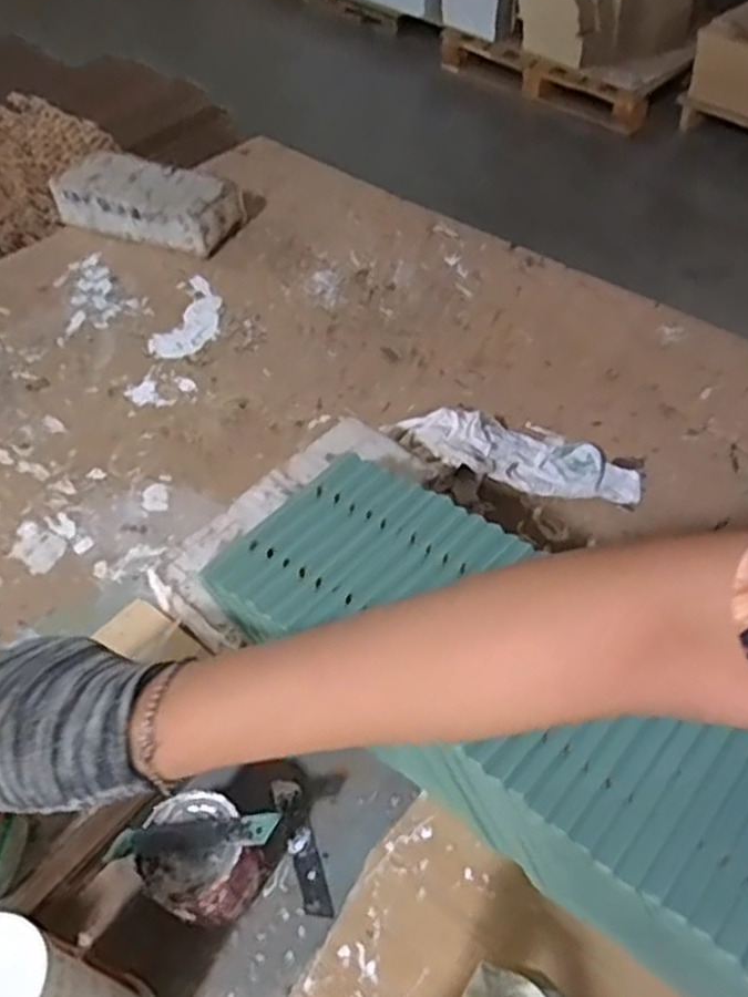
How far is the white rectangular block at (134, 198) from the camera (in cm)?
100.6
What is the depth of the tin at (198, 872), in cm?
50.2
